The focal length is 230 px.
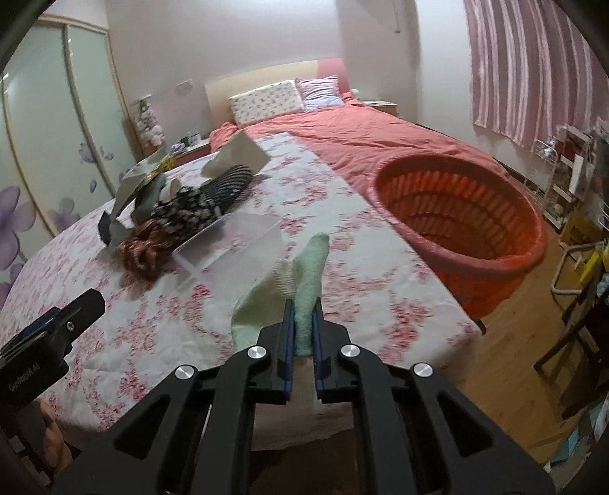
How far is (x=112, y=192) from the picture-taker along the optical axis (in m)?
1.30

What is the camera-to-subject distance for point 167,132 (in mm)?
1852

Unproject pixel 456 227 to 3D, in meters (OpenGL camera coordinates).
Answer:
(0.279, 0.040, -0.369)

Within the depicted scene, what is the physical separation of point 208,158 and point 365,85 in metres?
2.51

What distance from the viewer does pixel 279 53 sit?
1713mm

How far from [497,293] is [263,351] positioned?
9.10 inches

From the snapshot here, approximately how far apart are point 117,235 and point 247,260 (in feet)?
0.67

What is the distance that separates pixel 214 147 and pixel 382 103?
1791 millimetres

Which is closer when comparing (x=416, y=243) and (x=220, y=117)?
(x=416, y=243)

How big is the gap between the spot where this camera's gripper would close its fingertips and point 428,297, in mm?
83

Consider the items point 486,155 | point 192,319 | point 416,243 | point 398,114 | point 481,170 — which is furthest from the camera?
point 398,114

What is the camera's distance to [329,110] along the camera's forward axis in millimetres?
1823

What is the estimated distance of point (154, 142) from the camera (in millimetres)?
1720

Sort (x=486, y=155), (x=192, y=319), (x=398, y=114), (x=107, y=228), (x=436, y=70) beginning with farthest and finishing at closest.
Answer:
1. (x=398, y=114)
2. (x=436, y=70)
3. (x=486, y=155)
4. (x=107, y=228)
5. (x=192, y=319)

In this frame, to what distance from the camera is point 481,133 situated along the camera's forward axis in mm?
1712

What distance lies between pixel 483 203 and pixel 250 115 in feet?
6.65

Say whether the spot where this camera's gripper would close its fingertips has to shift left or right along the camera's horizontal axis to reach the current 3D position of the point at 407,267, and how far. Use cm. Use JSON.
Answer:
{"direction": "right", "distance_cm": 7.4}

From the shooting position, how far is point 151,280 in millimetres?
193

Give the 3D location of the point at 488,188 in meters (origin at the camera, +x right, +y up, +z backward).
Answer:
(0.300, 0.098, -0.289)

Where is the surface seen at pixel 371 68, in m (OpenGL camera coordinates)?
(0.755, 2.037, -2.015)

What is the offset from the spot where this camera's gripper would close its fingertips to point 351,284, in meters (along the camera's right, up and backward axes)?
(0.031, 0.012, -0.031)

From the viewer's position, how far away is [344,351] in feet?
0.25

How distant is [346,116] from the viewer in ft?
5.22

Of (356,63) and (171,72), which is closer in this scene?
(171,72)

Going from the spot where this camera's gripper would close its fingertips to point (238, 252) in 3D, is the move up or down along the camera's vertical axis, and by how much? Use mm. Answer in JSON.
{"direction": "up", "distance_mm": 33}

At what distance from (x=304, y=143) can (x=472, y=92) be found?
6.401 ft

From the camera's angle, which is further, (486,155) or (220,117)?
(220,117)
